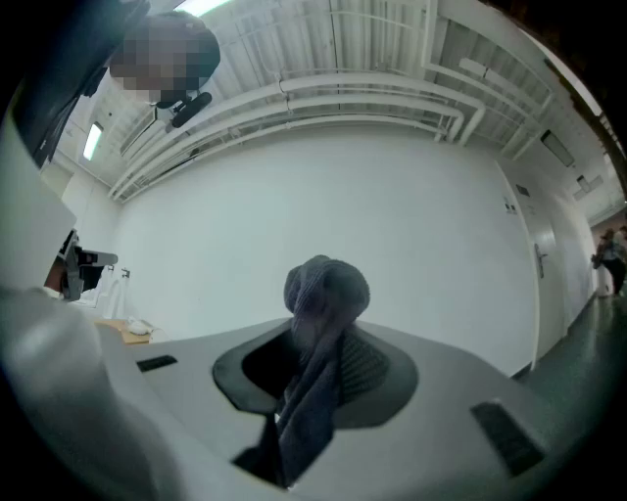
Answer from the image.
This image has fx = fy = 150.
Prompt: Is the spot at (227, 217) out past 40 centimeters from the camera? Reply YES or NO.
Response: YES

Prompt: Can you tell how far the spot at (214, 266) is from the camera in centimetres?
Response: 87.6

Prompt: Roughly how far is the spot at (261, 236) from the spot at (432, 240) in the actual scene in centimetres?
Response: 104.6

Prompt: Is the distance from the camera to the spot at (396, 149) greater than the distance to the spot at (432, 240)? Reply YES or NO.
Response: YES

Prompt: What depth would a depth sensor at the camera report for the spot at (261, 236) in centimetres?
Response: 89.3

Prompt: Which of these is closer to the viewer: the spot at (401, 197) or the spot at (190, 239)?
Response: spot at (401, 197)

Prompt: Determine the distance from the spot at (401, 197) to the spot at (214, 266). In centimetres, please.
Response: 132.3

